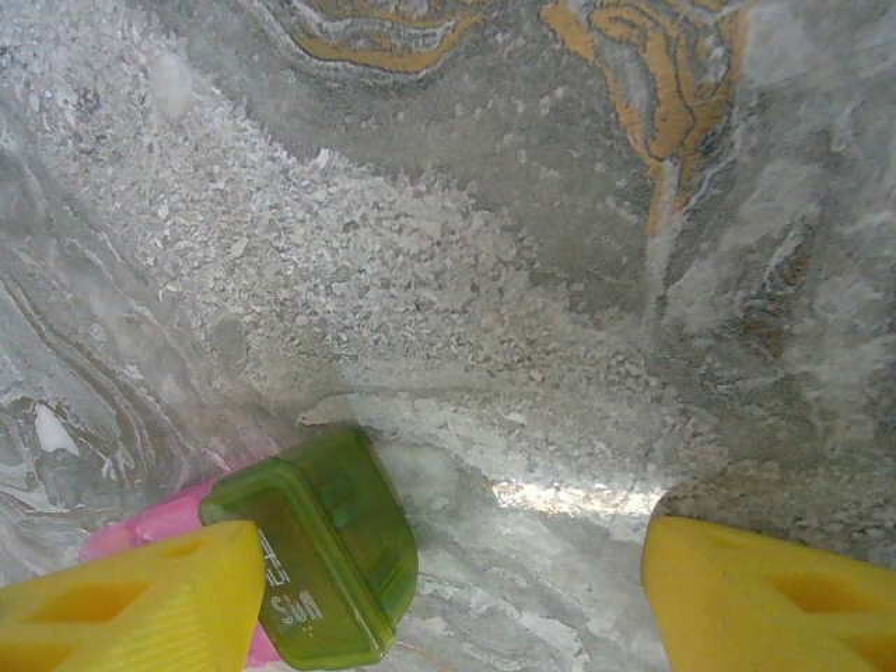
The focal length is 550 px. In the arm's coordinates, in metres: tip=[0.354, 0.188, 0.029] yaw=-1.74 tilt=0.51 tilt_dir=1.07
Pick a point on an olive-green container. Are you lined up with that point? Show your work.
Olive-green container: at (322, 503)
Going straight down, the gripper lands at: (490, 500)
Gap right in the image ≈ -0.023 m
Gap up in the image ≈ 0.005 m
Image right, in the arm's axes = (cos(yaw), sin(yaw)) = (cos(-1.74), sin(-1.74)) = (-0.168, -0.986)
Image up, in the arm's axes = (-sin(yaw), cos(yaw)) = (0.986, -0.168)
Move = gap right × image right + gap up × image up = -0.023 × (-0.168, -0.986) + 0.005 × (0.986, -0.168) = (0.009, 0.022) m
New position = tip + move = (0.354, 0.188) + (0.009, 0.022) = (0.363, 0.210) m
Distance to move = √(0.009² + 0.022²) = 0.024 m
Lined up (within 0.02 m)? 0.024 ≥ 0.02, so no
